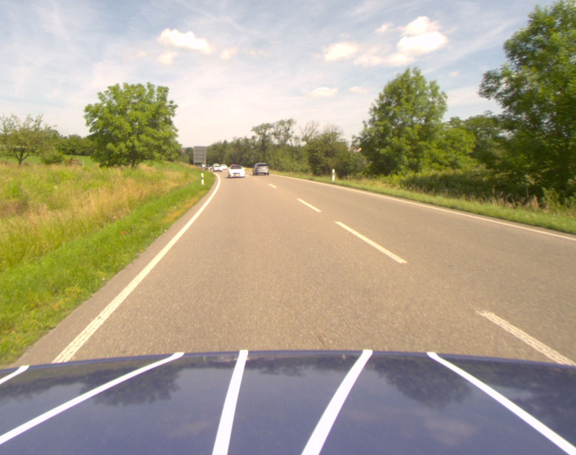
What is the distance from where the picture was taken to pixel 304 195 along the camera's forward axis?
59.8ft

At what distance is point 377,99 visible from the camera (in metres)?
36.9

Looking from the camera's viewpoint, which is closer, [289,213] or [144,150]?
[289,213]

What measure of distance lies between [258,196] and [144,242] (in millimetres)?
10971

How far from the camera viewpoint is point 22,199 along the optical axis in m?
12.1

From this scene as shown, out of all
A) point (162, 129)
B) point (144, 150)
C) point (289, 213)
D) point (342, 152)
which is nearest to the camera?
point (289, 213)

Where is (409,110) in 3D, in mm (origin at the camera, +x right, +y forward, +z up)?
(10914, 33927, 10766)

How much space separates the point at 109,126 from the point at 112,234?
92.2 feet

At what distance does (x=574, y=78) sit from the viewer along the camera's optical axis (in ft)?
56.9

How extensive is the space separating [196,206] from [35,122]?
2745cm

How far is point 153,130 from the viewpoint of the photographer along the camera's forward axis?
107ft

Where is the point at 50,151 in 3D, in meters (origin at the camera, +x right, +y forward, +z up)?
(-23.31, 32.59, 7.26)

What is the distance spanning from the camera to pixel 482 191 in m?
24.8

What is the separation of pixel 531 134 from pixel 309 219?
17225 millimetres

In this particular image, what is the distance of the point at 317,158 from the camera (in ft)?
136

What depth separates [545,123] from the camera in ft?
61.7

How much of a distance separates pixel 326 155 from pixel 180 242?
1405 inches

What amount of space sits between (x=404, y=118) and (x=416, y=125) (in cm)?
116

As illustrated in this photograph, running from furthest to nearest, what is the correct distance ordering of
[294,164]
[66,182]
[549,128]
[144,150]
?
[294,164] → [144,150] → [549,128] → [66,182]

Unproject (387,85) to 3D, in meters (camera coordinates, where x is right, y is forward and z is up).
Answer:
(9.69, 35.89, 14.09)

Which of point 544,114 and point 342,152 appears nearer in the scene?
point 544,114

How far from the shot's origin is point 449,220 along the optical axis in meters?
10.7
